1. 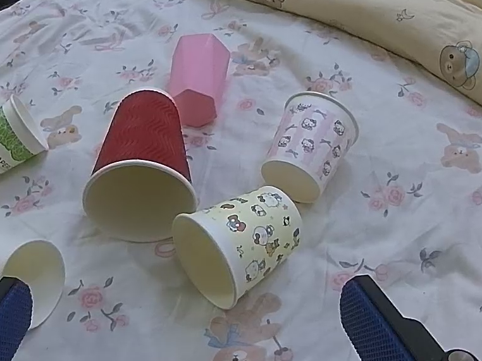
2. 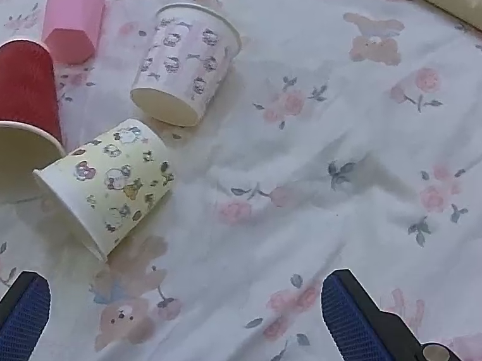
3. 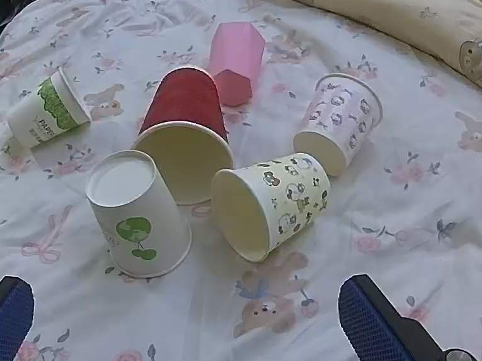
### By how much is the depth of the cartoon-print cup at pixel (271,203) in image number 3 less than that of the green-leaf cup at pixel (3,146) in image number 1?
112 mm

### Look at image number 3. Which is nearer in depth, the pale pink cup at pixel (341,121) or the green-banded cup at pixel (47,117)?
The pale pink cup

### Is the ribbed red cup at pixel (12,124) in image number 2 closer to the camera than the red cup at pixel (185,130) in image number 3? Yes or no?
Yes

